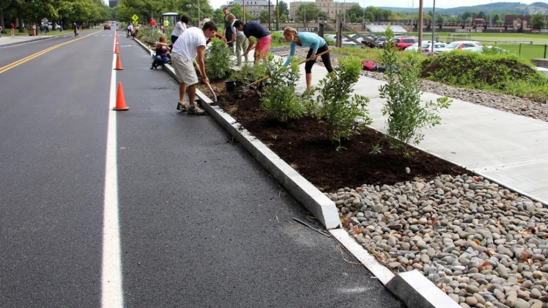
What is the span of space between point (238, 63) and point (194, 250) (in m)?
11.7

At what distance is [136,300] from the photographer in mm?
3430

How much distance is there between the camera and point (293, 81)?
304 inches

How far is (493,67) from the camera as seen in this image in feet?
45.6

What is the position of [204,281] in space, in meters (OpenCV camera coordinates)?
(-0.50, 0.92, 3.66)

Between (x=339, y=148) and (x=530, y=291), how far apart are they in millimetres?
3332

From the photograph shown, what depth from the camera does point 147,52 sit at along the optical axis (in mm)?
29797

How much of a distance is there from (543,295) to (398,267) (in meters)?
0.97

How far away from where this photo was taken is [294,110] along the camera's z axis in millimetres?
7664

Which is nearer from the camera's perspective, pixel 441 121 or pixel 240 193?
pixel 240 193

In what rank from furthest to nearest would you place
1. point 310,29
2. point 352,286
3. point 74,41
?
point 310,29, point 74,41, point 352,286

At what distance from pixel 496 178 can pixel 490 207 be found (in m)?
0.83

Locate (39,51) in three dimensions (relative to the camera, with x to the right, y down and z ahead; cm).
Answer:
(-1394, -612, 3009)

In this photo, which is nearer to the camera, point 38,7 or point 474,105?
point 474,105

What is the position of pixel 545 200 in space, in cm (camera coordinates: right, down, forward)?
(253, 43, 473)

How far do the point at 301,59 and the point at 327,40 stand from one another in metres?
19.2

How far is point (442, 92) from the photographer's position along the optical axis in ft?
37.8

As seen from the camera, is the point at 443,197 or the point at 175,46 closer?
the point at 443,197

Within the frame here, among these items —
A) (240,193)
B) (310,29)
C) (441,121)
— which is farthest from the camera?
(310,29)

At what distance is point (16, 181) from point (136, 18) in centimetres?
6033

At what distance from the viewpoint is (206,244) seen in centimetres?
425

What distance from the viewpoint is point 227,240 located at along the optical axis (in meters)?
4.33

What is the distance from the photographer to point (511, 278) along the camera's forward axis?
137 inches
